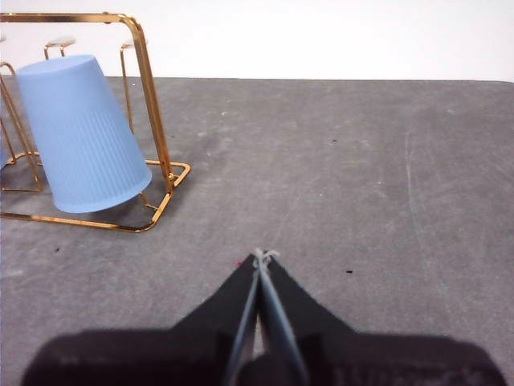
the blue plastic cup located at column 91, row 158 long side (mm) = 117
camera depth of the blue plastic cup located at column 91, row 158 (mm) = 274
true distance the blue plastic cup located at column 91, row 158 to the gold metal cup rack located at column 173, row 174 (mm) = 123
